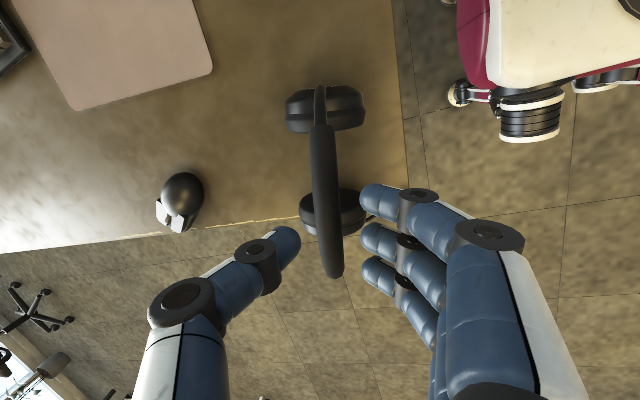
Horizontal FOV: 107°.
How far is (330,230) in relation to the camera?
13.9cm

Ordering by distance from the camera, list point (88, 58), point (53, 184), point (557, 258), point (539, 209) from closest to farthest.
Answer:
point (88, 58) → point (53, 184) → point (539, 209) → point (557, 258)

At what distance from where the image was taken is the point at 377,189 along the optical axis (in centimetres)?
11.3

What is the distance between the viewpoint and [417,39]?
0.838m

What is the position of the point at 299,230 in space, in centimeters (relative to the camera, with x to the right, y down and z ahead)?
(-10.9, 16.3, 126.8)

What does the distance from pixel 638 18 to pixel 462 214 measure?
1.747 feet

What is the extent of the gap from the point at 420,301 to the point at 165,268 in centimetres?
189.9

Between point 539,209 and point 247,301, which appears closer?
point 247,301

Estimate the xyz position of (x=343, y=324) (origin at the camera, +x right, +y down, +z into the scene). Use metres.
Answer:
(0.148, 0.783, 1.496)

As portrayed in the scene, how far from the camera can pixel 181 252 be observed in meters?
1.512

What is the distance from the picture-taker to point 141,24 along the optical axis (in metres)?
0.285

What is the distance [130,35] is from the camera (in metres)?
0.293

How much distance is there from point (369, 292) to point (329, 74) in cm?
129.7

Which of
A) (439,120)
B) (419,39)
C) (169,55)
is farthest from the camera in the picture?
(439,120)

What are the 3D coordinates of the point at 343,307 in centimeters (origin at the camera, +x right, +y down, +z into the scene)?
(14.2, 64.9, 143.6)

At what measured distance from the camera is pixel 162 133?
34.4 centimetres

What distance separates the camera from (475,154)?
0.953 meters

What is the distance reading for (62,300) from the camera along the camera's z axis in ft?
6.690

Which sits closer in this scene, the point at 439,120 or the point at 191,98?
the point at 191,98

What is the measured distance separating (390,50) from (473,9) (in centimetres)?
30.0

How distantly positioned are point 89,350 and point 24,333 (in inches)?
31.94

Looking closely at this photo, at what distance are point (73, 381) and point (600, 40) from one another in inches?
182.89

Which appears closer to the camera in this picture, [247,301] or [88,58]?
[247,301]
